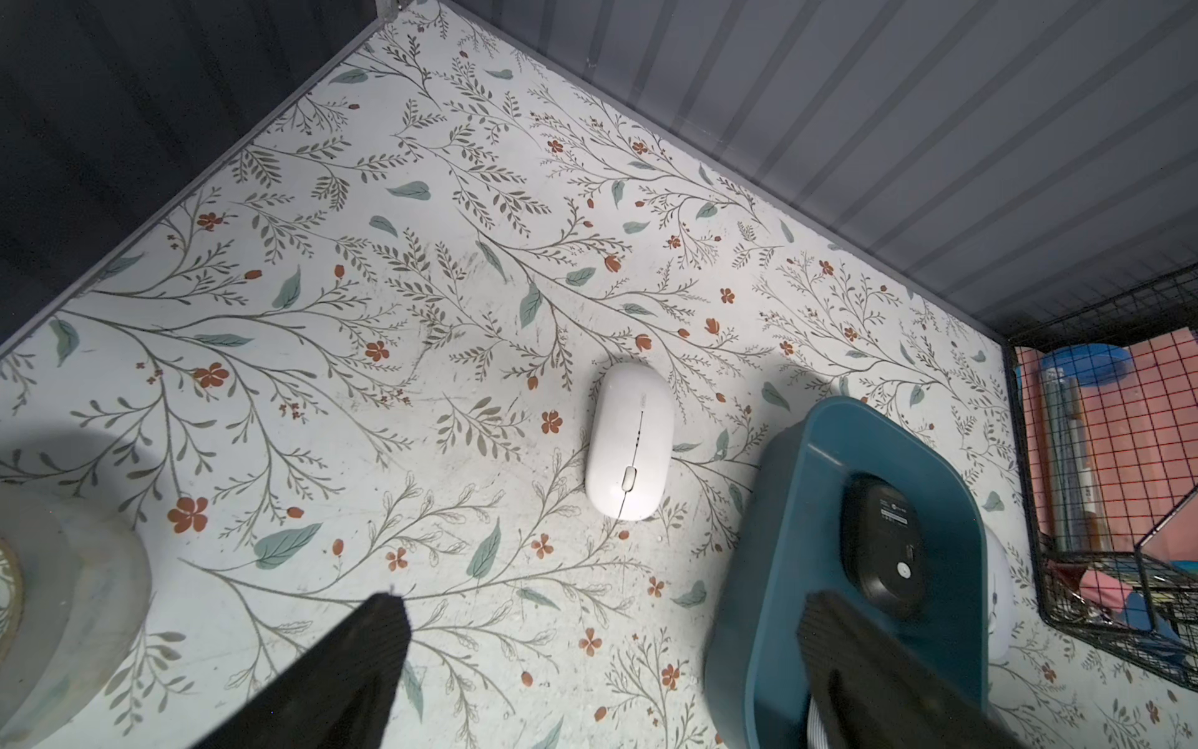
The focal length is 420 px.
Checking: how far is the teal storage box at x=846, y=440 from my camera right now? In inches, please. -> 13.8 inches
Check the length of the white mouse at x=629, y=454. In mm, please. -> 105 millimetres
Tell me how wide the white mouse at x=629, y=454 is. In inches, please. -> 2.3 inches
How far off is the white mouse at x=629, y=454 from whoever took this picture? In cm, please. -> 28.8 centimetres
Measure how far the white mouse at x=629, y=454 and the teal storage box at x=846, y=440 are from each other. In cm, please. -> 19.6 centimetres
